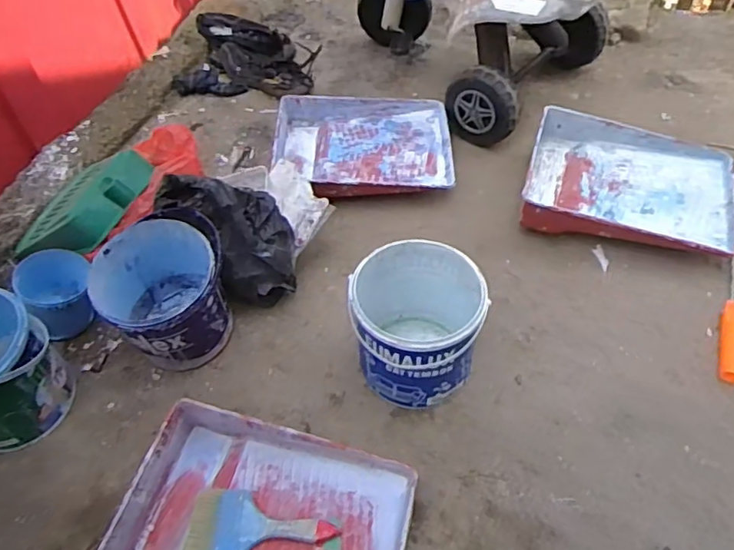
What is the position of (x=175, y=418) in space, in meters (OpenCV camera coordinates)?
(-0.290, 0.217, 0.860)

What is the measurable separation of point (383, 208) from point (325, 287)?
0.241 m

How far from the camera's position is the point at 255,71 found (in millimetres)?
1496

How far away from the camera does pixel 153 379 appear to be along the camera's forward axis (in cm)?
100.1

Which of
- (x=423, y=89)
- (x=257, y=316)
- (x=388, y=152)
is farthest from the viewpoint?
(x=423, y=89)

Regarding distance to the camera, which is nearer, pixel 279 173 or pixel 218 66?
pixel 279 173

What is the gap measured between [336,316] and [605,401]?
45.5cm

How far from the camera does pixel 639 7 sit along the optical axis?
1614 mm

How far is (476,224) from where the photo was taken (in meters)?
1.176

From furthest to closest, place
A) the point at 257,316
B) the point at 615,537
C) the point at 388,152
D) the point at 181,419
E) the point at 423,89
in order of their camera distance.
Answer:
the point at 423,89
the point at 388,152
the point at 257,316
the point at 181,419
the point at 615,537

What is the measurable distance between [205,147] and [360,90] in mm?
429

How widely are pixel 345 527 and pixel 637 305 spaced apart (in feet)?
2.037

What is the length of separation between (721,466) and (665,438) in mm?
74

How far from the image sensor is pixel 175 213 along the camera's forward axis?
950 millimetres

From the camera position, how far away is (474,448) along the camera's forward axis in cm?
86.0

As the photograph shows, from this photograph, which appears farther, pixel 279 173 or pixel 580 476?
pixel 279 173

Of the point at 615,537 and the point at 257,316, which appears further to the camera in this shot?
the point at 257,316

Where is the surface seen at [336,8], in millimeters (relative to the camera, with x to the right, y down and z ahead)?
(-94, -802, 1732)

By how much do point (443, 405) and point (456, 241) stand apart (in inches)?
14.16

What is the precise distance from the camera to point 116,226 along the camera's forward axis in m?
1.040

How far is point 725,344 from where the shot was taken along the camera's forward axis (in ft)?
3.071

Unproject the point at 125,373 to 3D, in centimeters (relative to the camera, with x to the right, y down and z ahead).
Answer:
(-43.4, 17.7, 101.4)

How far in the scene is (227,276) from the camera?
3.235 feet
